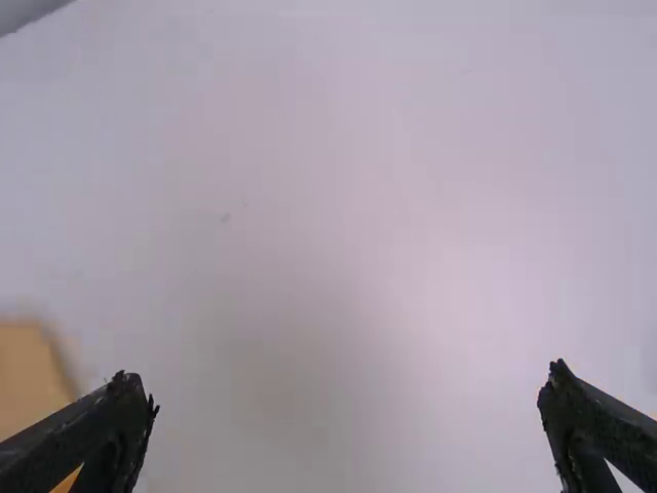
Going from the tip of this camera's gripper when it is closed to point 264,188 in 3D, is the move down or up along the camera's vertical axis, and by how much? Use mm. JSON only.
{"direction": "up", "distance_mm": 71}

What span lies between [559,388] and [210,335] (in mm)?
183

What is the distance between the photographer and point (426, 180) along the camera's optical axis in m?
0.23

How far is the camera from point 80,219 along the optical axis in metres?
0.24

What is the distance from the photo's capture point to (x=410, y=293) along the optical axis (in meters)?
0.22

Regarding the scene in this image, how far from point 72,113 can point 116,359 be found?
15.4 centimetres

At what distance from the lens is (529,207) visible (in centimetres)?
22.7

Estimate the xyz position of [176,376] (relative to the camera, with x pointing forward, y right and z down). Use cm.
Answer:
(22.2, -9.0, 7.0)

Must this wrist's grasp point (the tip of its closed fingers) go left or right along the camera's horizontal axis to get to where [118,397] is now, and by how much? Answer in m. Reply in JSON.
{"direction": "left", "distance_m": 0.047}

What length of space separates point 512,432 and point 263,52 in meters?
0.26

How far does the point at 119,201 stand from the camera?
0.779ft

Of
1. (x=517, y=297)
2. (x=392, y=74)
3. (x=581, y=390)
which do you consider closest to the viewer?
(x=581, y=390)

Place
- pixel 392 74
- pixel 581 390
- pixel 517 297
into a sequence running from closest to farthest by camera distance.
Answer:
pixel 581 390 < pixel 517 297 < pixel 392 74

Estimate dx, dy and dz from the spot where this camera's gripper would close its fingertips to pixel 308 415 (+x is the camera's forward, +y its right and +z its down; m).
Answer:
(0.121, -0.016, 0.055)

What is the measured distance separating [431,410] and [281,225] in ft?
0.43

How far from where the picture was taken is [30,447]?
0.204 feet

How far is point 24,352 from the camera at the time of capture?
0.22 m

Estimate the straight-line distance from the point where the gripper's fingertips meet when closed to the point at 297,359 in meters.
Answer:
0.13

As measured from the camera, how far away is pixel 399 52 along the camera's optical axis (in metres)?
0.24

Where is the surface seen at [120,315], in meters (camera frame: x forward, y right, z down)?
(0.228, -0.124, 0.037)

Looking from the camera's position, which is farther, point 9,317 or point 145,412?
point 9,317

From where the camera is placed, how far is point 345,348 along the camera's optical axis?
8.67 inches

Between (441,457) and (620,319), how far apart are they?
0.402 feet

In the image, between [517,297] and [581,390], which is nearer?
[581,390]

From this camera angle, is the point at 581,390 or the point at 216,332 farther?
the point at 216,332

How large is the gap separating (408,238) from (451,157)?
0.179 ft

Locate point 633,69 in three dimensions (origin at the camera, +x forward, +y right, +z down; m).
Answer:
(0.236, 0.176, -0.108)
